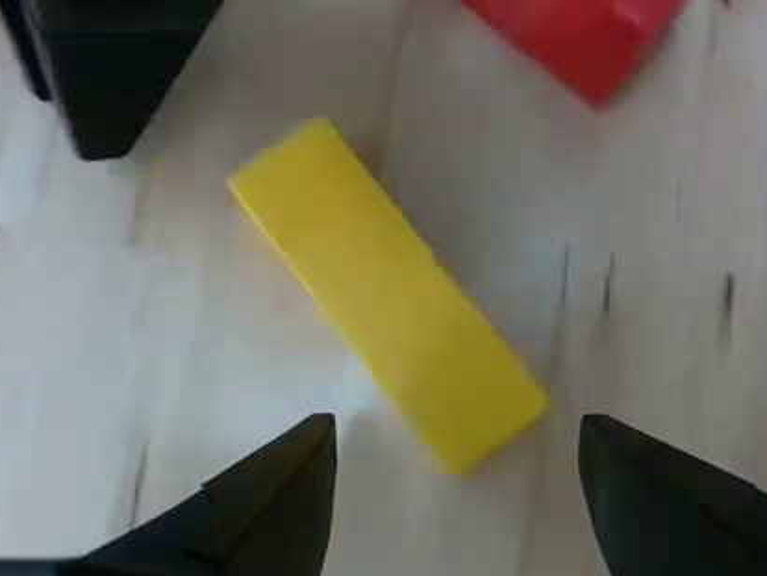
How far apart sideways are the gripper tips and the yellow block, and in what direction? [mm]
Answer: left: 15 mm
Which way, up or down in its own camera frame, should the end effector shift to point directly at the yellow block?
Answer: up
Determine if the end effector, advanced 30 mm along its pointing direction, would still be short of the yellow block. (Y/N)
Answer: N
